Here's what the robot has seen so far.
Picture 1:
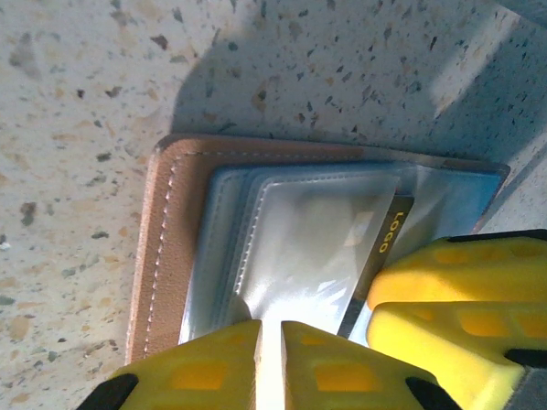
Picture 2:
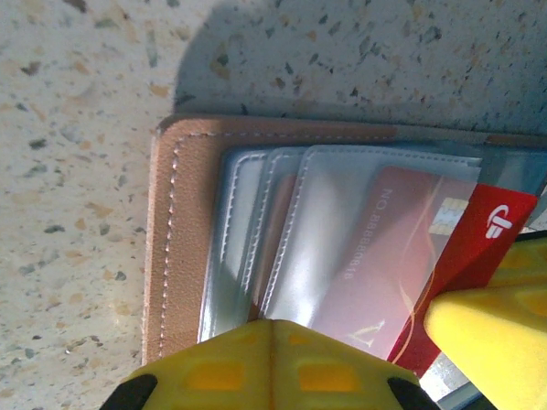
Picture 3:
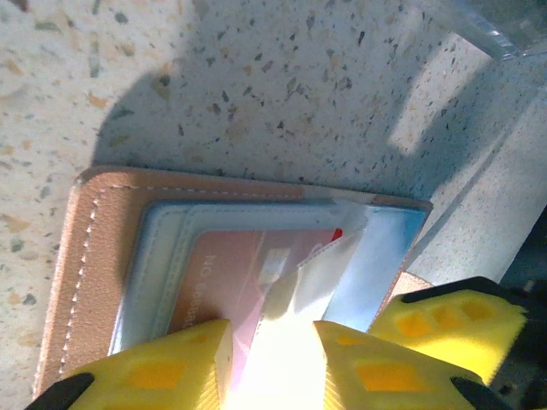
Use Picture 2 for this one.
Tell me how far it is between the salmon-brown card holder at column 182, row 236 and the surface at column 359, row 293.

~56 millimeters

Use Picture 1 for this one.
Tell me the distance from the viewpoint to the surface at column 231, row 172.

The camera is 69 millimeters from the surface at column 231, row 172.

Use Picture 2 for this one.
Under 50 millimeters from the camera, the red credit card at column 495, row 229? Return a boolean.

False

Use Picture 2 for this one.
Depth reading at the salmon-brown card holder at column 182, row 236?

Roughly 73 millimeters from the viewpoint.

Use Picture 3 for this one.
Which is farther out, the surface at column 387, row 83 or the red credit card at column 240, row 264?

The surface at column 387, row 83, I'd say.

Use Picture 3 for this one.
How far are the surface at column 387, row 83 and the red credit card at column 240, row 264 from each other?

Somewhere around 72 millimeters.

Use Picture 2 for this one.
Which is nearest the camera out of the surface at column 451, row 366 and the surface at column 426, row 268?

The surface at column 426, row 268 is in front.

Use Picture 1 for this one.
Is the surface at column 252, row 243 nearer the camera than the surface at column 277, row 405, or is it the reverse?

Going with the surface at column 252, row 243.

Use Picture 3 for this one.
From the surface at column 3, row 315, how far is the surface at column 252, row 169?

Just about 59 millimeters.

